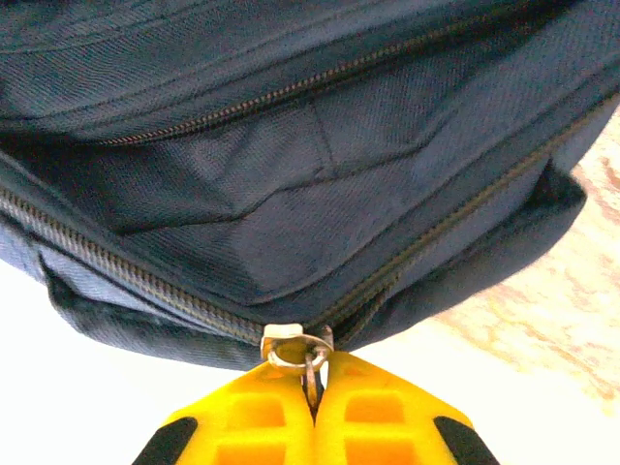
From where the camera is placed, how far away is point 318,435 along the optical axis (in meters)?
0.06

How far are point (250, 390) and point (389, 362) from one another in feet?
0.33

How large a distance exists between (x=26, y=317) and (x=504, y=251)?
21.0 cm

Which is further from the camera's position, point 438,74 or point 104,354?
point 104,354

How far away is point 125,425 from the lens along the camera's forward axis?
0.17 m

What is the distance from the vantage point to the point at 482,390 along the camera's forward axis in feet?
0.52

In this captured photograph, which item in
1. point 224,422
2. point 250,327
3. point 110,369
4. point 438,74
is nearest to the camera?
point 224,422

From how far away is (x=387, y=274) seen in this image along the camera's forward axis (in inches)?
3.91

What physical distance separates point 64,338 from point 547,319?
0.701ft

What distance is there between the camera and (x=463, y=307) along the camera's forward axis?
0.16m

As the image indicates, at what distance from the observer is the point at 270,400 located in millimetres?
71

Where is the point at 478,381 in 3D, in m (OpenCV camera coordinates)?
(0.070, 0.063, 0.158)

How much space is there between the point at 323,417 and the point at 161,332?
7.4 centimetres

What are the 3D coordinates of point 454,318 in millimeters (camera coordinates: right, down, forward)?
(61, 36, 160)

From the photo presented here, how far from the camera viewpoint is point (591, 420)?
15.3 centimetres

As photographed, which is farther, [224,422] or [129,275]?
[129,275]

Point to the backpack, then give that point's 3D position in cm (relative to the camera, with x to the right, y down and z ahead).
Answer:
(291, 174), at (-0.8, -2.1, 14.0)

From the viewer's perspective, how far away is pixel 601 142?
0.16m
